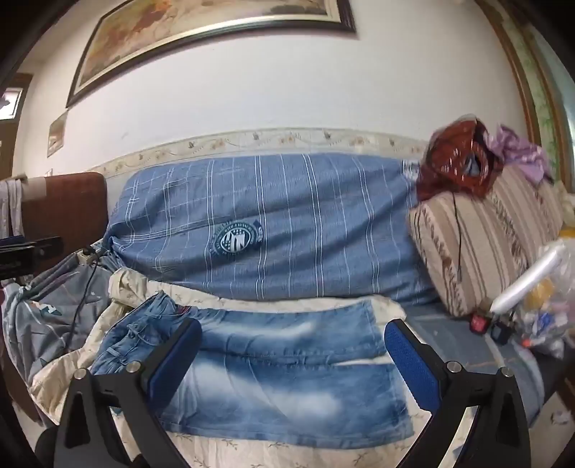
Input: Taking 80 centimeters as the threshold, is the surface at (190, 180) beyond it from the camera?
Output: No.
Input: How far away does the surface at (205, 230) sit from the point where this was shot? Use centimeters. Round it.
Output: I'd say 62 centimeters.
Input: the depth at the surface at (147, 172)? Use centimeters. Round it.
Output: The camera is 66 centimeters from the surface at (147, 172).
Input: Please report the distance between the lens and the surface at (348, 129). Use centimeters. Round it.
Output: Maybe 81 centimeters.
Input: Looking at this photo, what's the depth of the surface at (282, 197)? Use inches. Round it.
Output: Estimated at 24 inches.
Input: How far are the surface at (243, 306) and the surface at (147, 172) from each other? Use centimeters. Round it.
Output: I get 62 centimeters.
